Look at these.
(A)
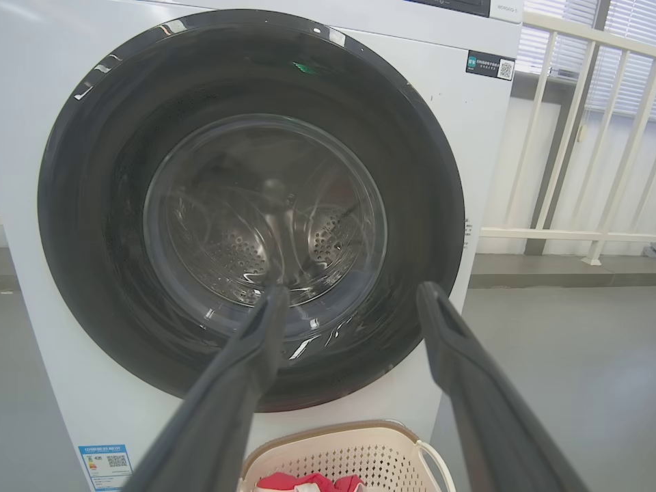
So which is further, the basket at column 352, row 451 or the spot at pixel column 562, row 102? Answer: The spot at pixel column 562, row 102
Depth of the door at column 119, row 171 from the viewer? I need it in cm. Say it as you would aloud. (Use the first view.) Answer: Thirty-nine centimetres
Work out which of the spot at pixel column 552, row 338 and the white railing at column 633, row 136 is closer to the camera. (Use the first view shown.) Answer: The spot at pixel column 552, row 338
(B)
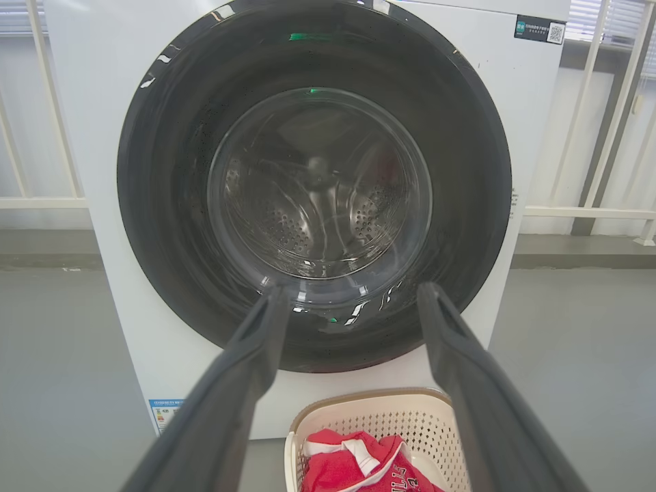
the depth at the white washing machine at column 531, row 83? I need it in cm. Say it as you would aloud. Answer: Forty-two centimetres
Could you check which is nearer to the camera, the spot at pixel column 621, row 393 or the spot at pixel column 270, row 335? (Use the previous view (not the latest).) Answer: The spot at pixel column 270, row 335
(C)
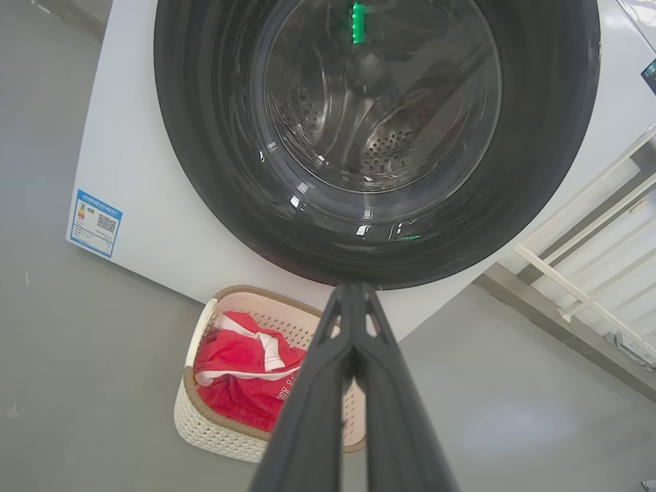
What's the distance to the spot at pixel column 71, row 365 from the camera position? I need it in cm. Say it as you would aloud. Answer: Forty-nine centimetres
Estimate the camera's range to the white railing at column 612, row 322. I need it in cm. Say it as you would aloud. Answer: One hundred sixty-eight centimetres
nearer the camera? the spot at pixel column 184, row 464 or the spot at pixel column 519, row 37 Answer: The spot at pixel column 519, row 37
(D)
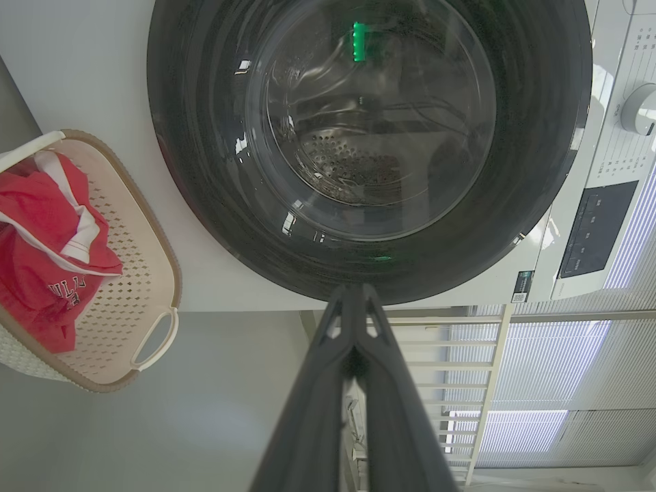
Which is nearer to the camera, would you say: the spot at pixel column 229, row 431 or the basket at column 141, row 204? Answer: The basket at column 141, row 204
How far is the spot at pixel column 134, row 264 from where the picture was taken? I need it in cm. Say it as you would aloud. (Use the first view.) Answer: Forty-three centimetres
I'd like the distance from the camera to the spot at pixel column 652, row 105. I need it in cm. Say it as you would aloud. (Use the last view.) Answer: Thirty-seven centimetres
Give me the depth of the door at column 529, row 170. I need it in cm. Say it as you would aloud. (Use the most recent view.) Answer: Thirty-nine centimetres
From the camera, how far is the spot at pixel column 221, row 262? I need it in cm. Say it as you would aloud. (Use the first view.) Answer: Fifty centimetres
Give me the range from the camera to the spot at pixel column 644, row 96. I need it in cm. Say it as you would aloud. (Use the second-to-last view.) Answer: Thirty-eight centimetres
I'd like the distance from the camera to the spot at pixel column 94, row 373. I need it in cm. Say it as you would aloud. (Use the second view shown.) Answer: Eighty-five centimetres
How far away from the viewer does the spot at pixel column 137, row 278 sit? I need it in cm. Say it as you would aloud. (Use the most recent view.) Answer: Fifty-eight centimetres
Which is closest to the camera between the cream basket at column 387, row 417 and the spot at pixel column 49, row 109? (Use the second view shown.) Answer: The cream basket at column 387, row 417
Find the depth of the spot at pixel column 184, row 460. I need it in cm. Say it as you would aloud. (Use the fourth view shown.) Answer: Seventy-eight centimetres
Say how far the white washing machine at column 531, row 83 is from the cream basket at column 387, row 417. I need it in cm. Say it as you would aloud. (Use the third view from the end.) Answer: Fifty-nine centimetres
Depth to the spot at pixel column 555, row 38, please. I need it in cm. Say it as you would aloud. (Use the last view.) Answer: Thirty-two centimetres
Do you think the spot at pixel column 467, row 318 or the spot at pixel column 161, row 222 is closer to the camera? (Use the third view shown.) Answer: The spot at pixel column 161, row 222
